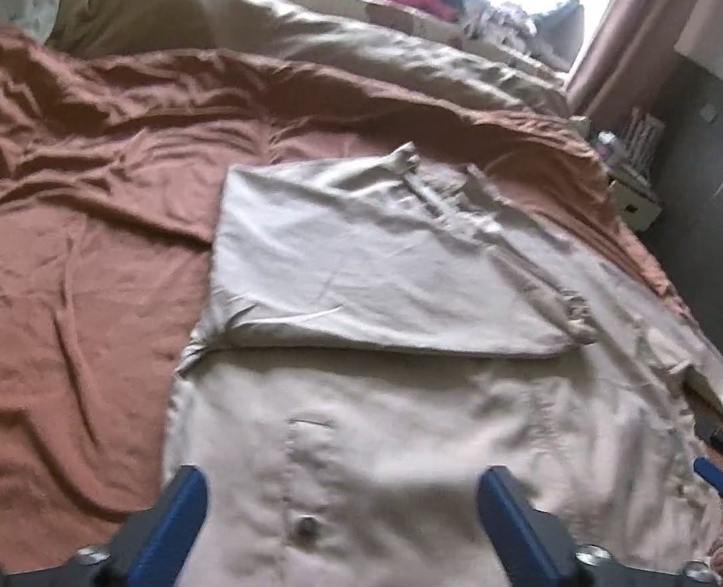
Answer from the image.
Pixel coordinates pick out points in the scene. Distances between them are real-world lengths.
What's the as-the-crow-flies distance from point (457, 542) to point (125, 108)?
739 mm
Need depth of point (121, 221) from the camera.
404 mm
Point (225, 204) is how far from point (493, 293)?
335 mm
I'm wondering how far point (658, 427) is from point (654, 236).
1556 mm
